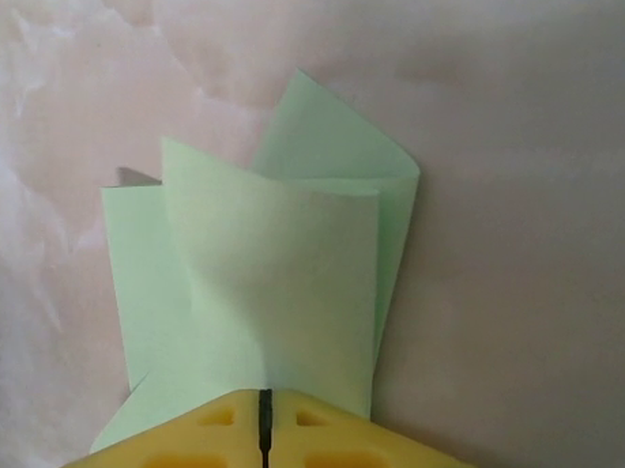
farthest of point [279, 421] and point [8, 161]: point [8, 161]
point [279, 421] to point [8, 161] straight line: 11cm
point [473, 248] depth from viewpoint: 7cm
